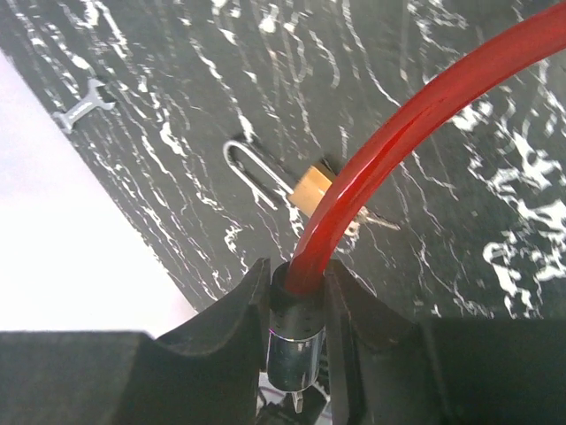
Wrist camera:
**From where this photo was taken, how far away is the point at (45, 240)? [centimetres] Reply in plain English.**
About 63.4 centimeters.

**Compute the depth of the point at (285, 150) in camera coordinates. [centimetres] Reply in plain English.**
The depth is 34.2 centimeters.

**Distance between the point at (305, 271) and the point at (309, 284) please
[centimetres] Reply in plain English.**
About 0.6 centimeters apart.

**How far is the point at (305, 271) from where the picture was taken? [centimetres] Reply in plain English.**
I'd say 13.5 centimeters.

